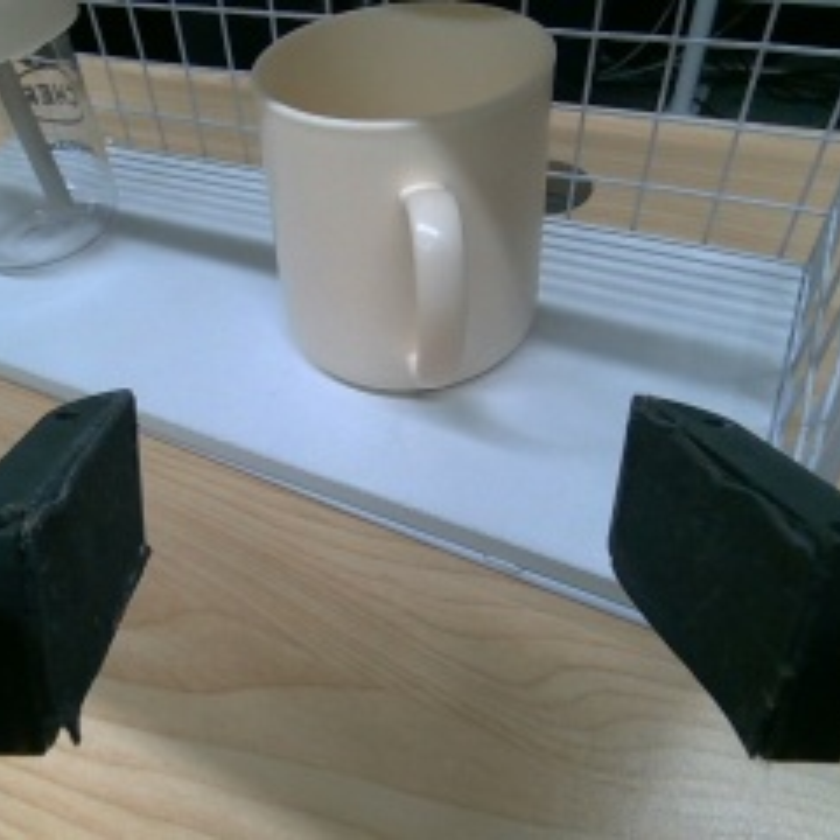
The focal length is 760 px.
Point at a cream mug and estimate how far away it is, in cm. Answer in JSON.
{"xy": [404, 89], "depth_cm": 23.8}
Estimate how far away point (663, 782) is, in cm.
17.2
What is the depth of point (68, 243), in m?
0.31
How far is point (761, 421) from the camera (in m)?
0.22
